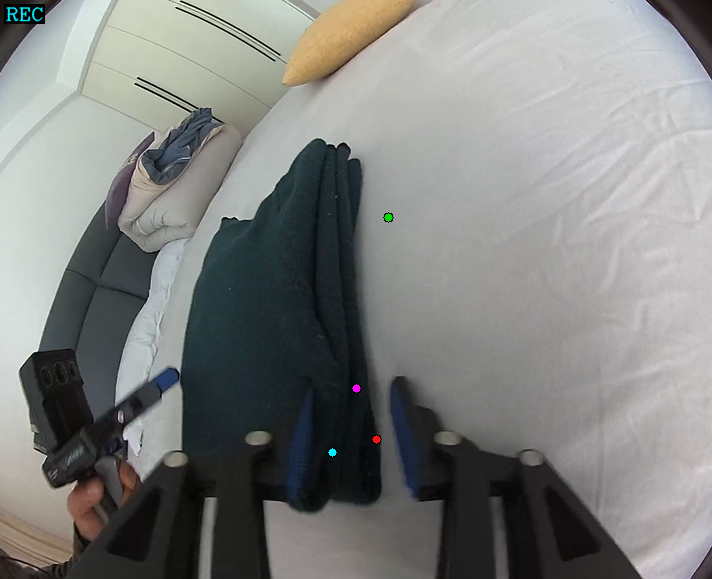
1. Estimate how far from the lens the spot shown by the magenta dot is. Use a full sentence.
Measured from the camera, the spot shown by the magenta dot is 0.126m away.
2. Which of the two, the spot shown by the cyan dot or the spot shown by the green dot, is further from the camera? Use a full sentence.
For the spot shown by the cyan dot versus the spot shown by the green dot, the deeper object is the spot shown by the green dot.
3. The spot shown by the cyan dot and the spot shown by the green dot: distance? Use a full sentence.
The estimated distance from the spot shown by the green dot to the spot shown by the cyan dot is 0.124m.
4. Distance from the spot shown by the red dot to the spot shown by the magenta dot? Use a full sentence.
The 3D distance between the spot shown by the magenta dot and the spot shown by the red dot comes to 0.026m.
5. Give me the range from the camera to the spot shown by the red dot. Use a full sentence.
The range from the camera to the spot shown by the red dot is 0.112m.
